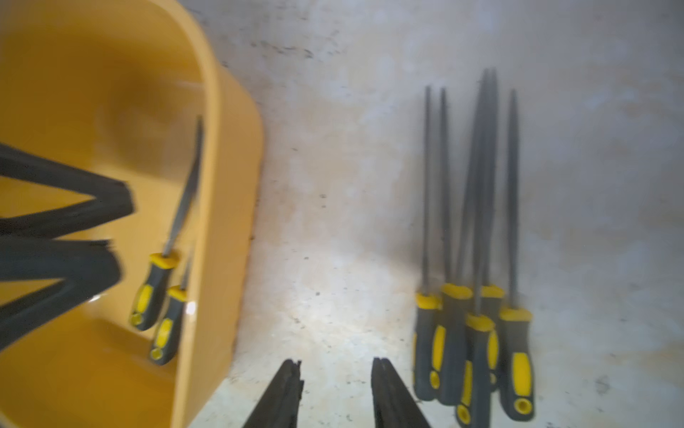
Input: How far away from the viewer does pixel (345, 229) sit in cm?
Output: about 16.1 cm
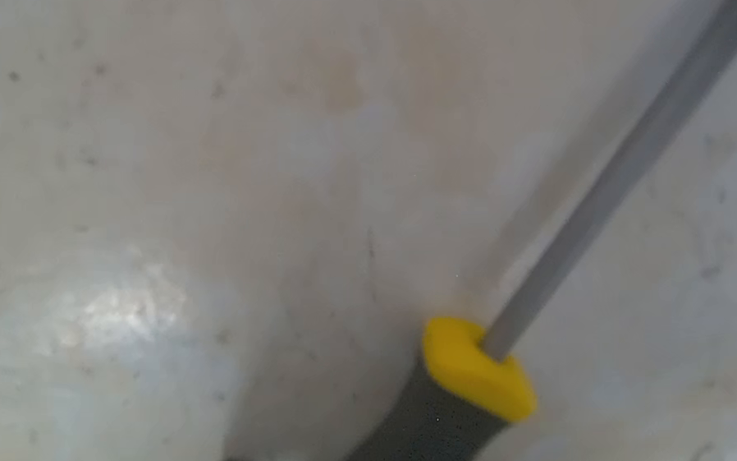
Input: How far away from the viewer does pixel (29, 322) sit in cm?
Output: about 8.0 cm
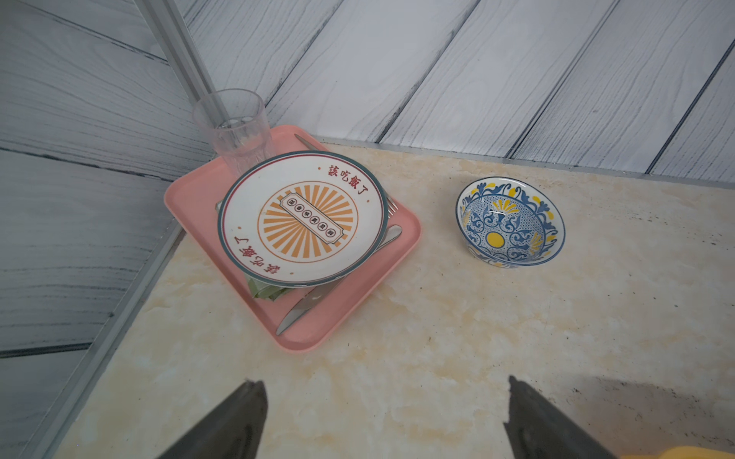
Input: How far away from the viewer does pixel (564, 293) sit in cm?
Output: about 30.8 cm
